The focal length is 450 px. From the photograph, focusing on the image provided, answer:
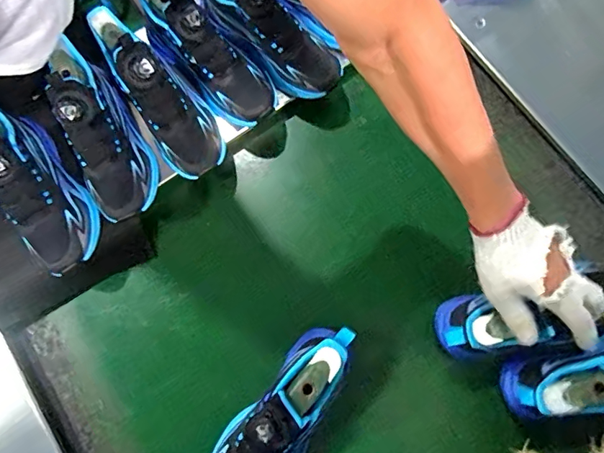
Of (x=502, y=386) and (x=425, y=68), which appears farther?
(x=502, y=386)

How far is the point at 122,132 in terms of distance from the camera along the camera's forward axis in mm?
574

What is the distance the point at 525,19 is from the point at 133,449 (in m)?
0.843

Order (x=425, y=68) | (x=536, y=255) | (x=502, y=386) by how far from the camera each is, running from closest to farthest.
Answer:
1. (x=425, y=68)
2. (x=536, y=255)
3. (x=502, y=386)

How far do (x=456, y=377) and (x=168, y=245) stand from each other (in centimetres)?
42.9

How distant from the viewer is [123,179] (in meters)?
0.563

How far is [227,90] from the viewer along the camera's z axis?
1.928ft

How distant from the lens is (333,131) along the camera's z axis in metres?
0.667

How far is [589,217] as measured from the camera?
0.643 meters

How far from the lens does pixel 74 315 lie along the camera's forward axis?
61.5 cm

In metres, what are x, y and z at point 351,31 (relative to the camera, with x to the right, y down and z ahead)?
(0.036, -0.142, 0.318)

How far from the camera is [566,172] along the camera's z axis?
649mm

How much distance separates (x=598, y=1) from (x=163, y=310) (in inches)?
31.20

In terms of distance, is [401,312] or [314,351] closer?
[314,351]

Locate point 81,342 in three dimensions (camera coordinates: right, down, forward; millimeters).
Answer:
(-302, 158, 609)

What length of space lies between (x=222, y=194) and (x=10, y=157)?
0.893 feet

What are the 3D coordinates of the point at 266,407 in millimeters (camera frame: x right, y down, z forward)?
(-38, 189, 476)

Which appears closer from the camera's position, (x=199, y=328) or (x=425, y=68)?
(x=425, y=68)

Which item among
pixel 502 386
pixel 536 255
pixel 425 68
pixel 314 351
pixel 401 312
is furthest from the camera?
pixel 401 312

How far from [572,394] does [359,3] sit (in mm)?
463

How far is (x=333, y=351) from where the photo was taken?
50.1 centimetres

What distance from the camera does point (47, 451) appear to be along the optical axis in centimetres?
55.3

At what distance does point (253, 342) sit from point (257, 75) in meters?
0.368
